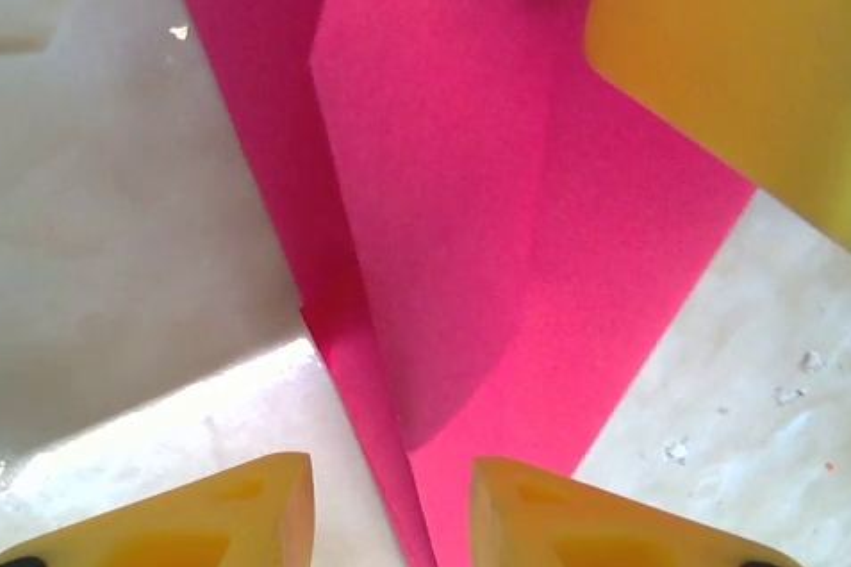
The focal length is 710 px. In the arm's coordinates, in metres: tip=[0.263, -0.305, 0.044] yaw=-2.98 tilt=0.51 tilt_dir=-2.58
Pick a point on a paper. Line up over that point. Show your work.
Paper: pixel (496, 230)
Where the gripper would land: (310, 390)
Offset right in the picture ~ 0.035 m
Offset up in the picture ~ 0.026 m
Picture right, in the arm's axes = (cos(yaw), sin(yaw)) = (cos(-2.98), sin(-2.98)) = (-0.987, -0.161)
Picture up, in the arm's axes = (-sin(yaw), cos(yaw)) = (0.161, -0.987)
Move = offset right * picture right + offset up * picture up = 0.035 * (-0.987, -0.161) + 0.026 * (0.161, -0.987) = (-0.030, -0.031) m
Goal = tip + move = (0.263, -0.305) + (-0.030, -0.031) = (0.233, -0.336) m
Length of the move = sqrt((-0.030)**2 + (-0.031)**2) = 0.043 m
Lined up before the move (within 0.02 m)? 0.043 >= 0.02, so no
